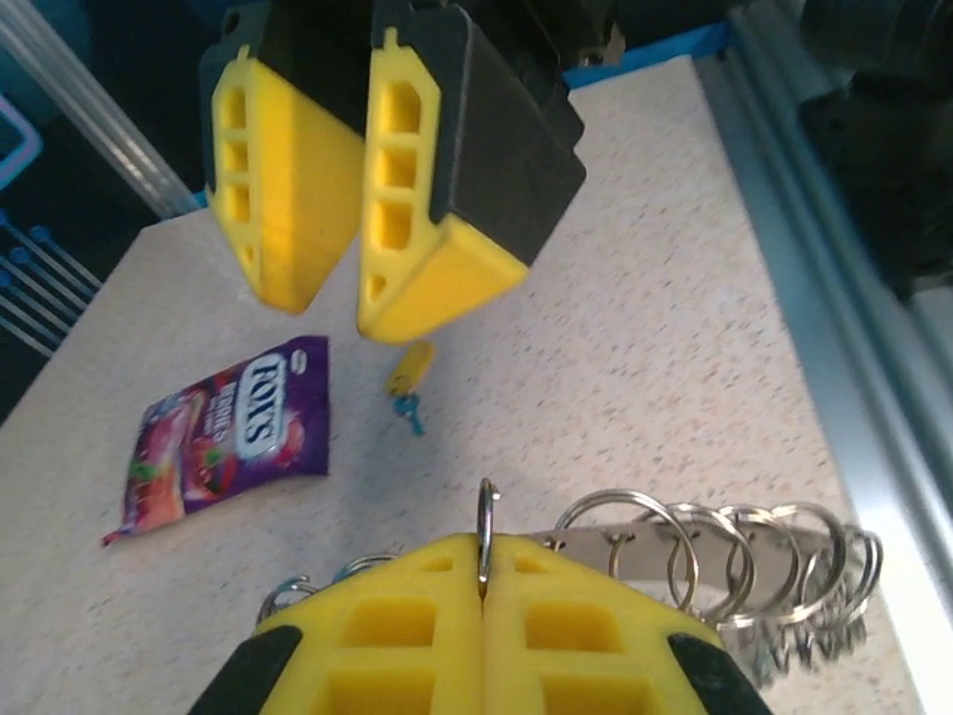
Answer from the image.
To make the yellow tag near <411, 368> bump the candy packet near <249, 425> by a sideways shove, should the shove go leftward or rightward, as the camera sees it?
leftward
Suppose the candy packet near <249, 425> is dragged straight away from the yellow tag near <411, 368>. Which way does it move in the camera's view, right or left?
left
